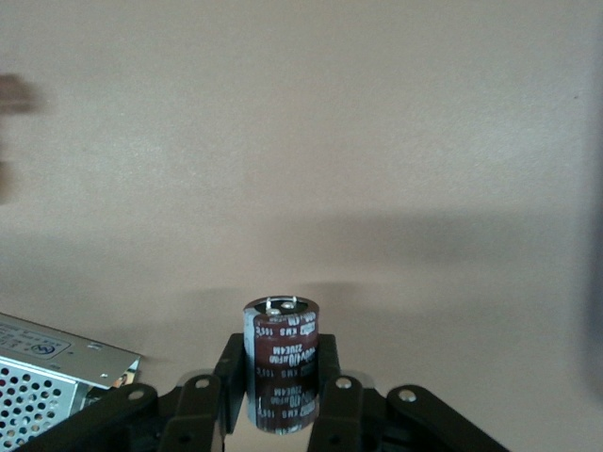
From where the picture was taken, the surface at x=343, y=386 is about 116 mm away.
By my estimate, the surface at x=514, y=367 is 229 mm from the camera.
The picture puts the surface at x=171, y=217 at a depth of 212 mm.
